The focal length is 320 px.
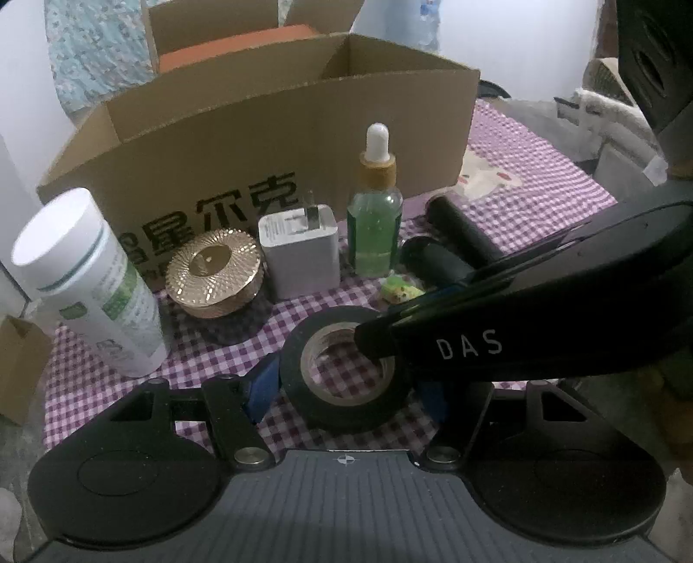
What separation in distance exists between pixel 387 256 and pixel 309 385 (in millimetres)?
91

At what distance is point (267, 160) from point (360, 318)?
0.338 ft

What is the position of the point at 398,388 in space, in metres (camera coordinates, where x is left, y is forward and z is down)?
(-0.021, 0.132, 0.044)

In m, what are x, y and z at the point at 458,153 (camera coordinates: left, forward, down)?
(-0.091, 0.241, -0.108)

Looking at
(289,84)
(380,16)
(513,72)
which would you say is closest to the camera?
(289,84)

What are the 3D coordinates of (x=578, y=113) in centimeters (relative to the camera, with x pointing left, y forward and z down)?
(-49.4, 49.0, -36.8)

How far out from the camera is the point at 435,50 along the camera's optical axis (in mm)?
1119

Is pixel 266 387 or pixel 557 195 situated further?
pixel 557 195

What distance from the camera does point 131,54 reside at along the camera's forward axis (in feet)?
2.570

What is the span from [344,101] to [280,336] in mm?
139

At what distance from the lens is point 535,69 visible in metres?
1.609

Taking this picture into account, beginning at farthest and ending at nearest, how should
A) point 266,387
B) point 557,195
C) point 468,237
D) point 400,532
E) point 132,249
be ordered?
point 557,195
point 468,237
point 132,249
point 266,387
point 400,532

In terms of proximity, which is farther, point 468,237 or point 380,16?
point 380,16

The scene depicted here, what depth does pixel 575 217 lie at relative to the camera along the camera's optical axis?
24.8 cm

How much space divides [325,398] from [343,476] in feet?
0.249

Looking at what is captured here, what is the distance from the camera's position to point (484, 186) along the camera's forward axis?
0.883 ft

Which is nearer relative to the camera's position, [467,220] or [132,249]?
[132,249]

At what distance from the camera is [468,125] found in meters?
0.222

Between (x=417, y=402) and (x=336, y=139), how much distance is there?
0.155 m

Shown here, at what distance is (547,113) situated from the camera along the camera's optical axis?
1.726 m

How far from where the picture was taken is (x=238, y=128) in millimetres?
149

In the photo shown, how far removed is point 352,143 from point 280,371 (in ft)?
0.463

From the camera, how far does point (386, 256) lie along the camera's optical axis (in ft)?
0.625
